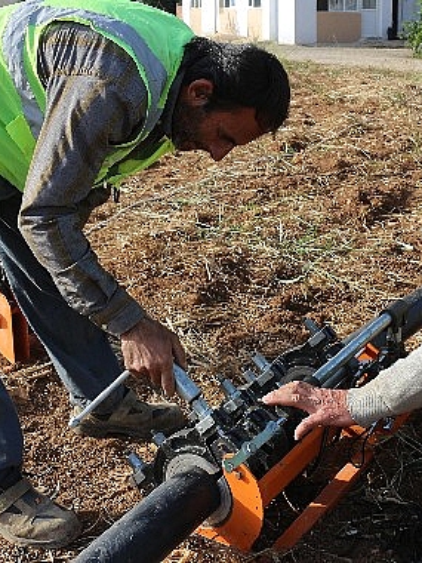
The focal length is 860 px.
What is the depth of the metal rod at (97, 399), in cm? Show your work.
Opposite edges: (69, 426), (130, 371)
Real size ≈ 25.6 cm
Size in the image = √((130 - 69)² + (426 - 371)²) = 82 px
Distance = focal length × real size / size in the image = 860 × 25.6 / 82 = 268.5 cm
